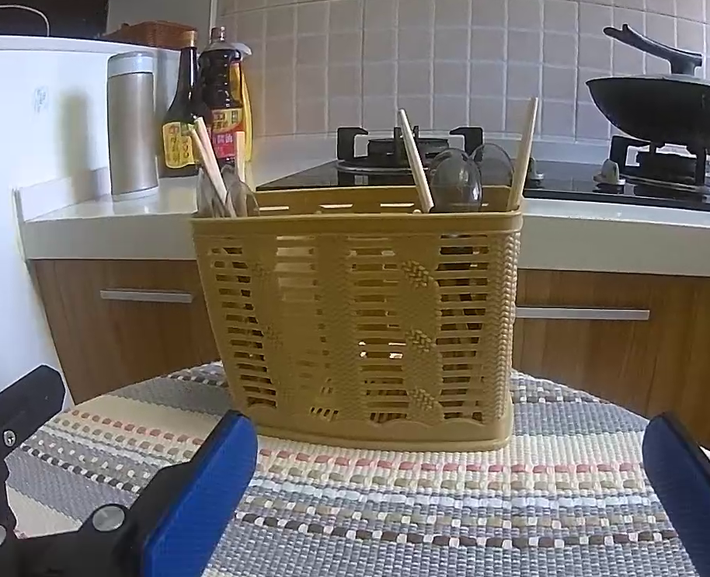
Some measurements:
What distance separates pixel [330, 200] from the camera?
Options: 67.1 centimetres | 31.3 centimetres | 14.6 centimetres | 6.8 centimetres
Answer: 31.3 centimetres
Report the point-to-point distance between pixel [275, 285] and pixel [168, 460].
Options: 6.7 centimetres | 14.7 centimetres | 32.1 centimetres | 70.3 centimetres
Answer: 14.7 centimetres
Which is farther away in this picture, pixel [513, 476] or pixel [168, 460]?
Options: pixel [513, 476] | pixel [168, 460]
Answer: pixel [168, 460]
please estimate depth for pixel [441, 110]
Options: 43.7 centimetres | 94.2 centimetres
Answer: 94.2 centimetres
